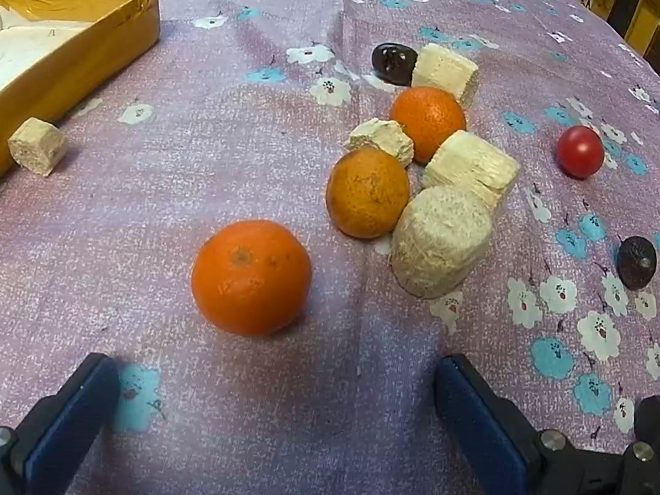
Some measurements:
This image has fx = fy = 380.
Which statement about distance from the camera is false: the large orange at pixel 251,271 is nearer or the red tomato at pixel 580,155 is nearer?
The red tomato is nearer.
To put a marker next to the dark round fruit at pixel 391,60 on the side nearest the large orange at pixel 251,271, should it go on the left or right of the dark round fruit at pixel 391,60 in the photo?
Left.
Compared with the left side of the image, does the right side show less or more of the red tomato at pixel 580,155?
More.
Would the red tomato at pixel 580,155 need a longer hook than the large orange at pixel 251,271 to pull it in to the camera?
Yes.
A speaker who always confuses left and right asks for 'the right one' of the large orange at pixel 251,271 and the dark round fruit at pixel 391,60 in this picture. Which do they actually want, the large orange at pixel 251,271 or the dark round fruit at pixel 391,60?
The large orange.
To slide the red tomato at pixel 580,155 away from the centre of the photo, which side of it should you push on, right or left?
Left.
